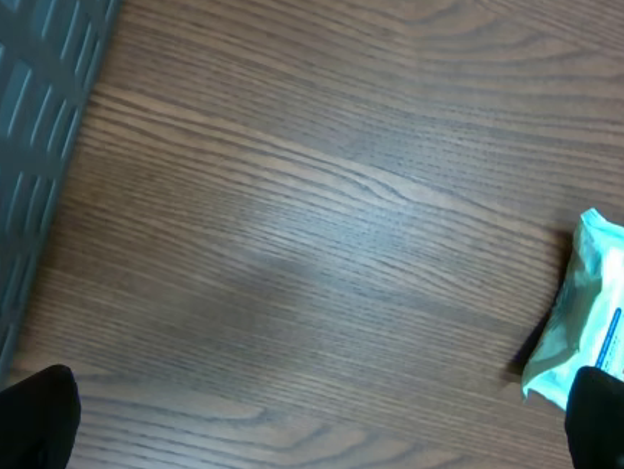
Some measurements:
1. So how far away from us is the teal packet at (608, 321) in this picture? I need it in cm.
Depth: 28.4 cm.
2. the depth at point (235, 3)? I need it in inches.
Point (235, 3) sits about 11.3 in away.
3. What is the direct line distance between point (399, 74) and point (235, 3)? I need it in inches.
Best guess: 4.4 in.
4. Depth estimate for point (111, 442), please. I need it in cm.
Around 28.0 cm.
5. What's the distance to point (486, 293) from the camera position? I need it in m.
I'd estimate 0.307 m.
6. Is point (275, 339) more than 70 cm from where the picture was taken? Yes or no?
No
